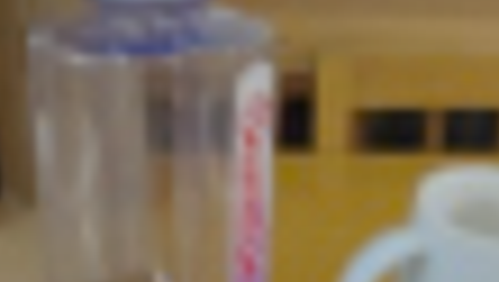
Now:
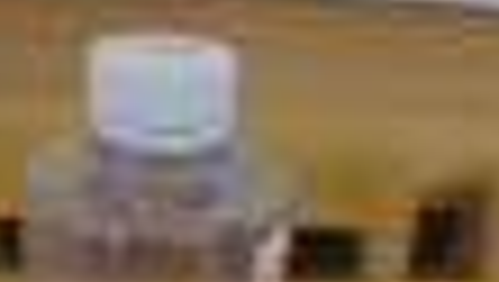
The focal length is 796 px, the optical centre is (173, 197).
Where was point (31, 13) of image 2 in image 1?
out of view
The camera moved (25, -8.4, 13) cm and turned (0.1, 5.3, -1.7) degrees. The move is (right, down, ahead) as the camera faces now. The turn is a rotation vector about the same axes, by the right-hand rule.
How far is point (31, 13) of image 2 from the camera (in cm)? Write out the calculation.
Match in image 1: out of view, so can't triangulate
Estimated depth ~ 52.3 cm
